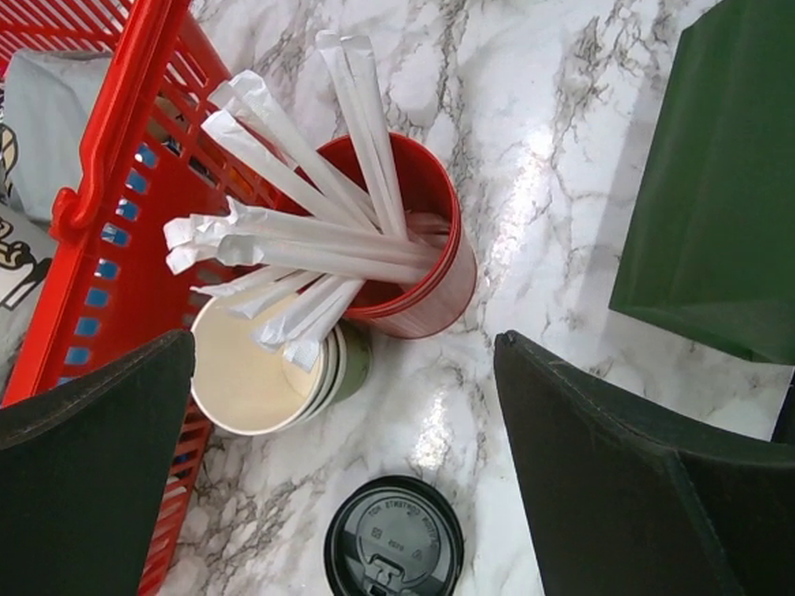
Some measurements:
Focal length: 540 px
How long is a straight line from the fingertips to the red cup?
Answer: 18.0 cm
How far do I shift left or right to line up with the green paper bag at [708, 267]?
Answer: right: 17.9 cm
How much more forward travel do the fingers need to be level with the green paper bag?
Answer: 9.2 cm
